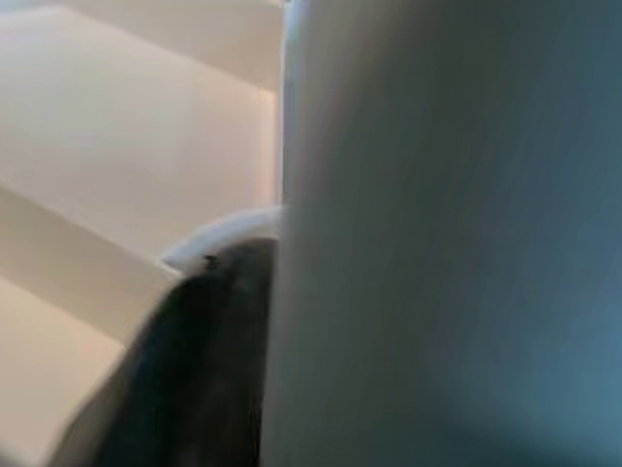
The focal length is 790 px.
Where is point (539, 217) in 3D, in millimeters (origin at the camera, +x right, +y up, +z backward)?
(14, 1, -47)

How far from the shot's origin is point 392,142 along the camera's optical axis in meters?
0.05

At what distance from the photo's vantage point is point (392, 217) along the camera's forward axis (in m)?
0.05

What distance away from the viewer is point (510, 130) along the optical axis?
45 millimetres

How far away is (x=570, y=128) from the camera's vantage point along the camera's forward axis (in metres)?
0.04

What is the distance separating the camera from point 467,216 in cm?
4.9

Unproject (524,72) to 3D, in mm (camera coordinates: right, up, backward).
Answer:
(12, 9, -43)

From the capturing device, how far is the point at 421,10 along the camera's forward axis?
44 mm

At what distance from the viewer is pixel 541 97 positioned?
4.3cm

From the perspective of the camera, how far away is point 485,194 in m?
0.05

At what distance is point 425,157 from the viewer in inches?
1.89
